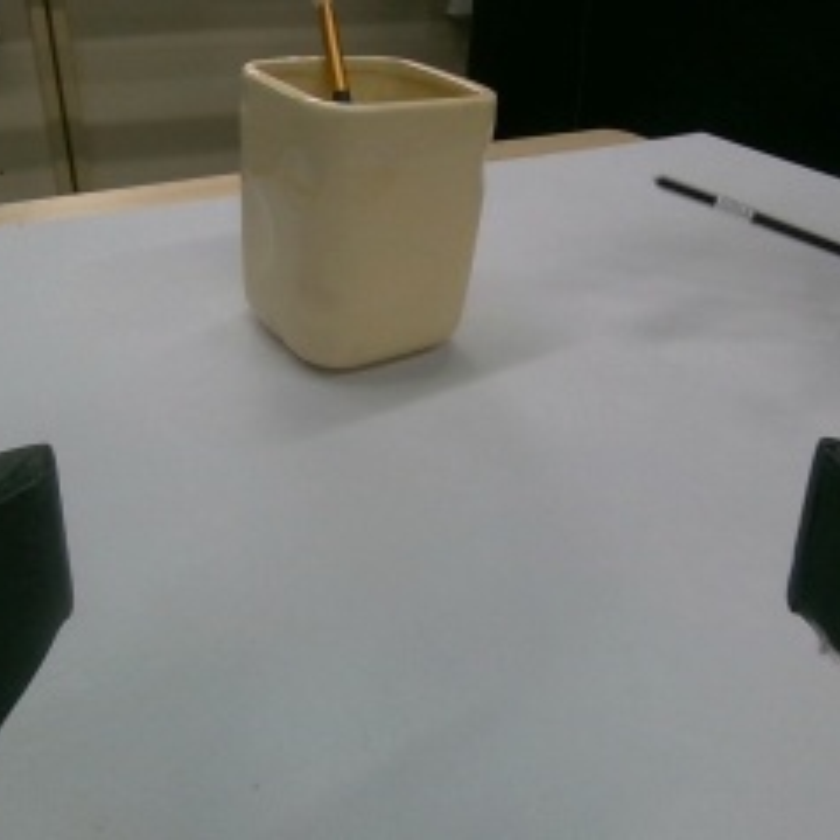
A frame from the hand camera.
- From the camera, how far is the cream square cup located at (362,173)? A rough figure will do.
- Around 0.27 meters.
- Set the gripper width for the cream square cup located at (362,173): how wide is it? A rough figure will do.
- Around 0.10 meters.
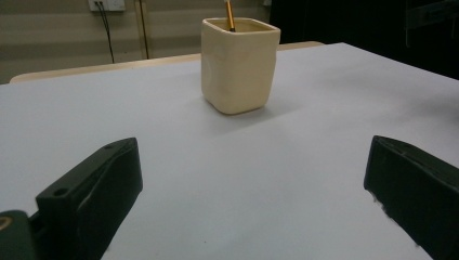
- From the camera, how far is the cup located at (238,53)? A rough figure will do.
- Around 0.27 meters.
- Set the gripper width for the cup located at (238,53): how wide is it? A rough figure will do.
- Around 0.10 meters.
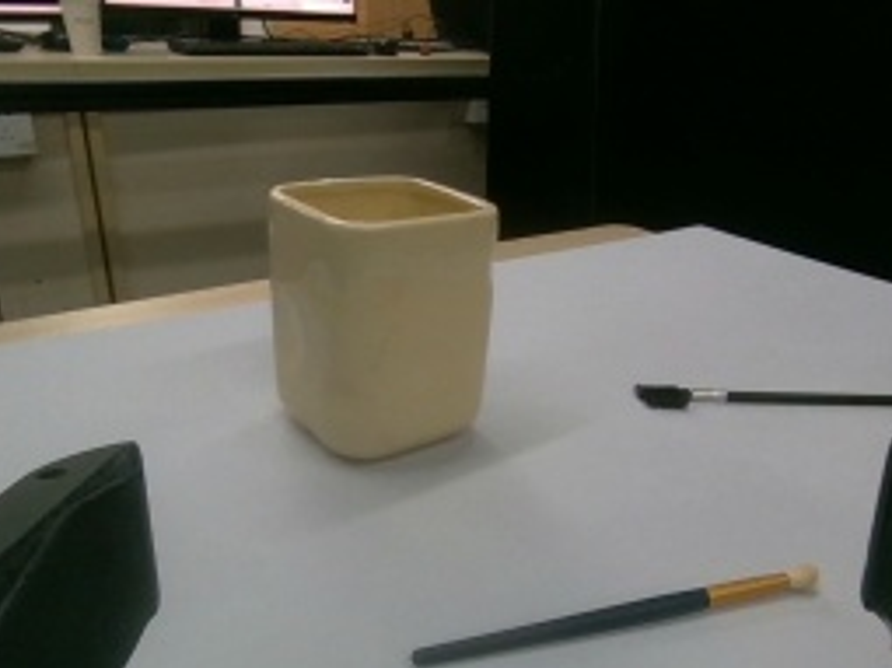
- From the camera, how far is the cream square cup located at (379,239)? A rough figure will do.
- Around 0.29 meters.
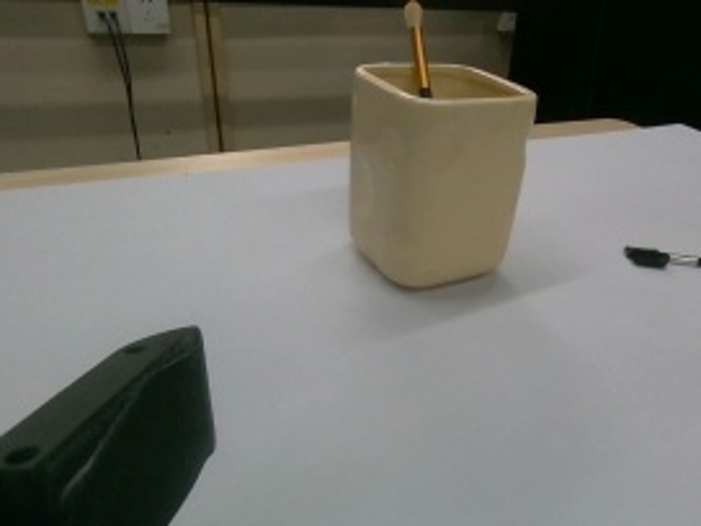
- From the camera, how far is the brush located at (421,58)? A rough figure will do.
- Around 0.32 meters.
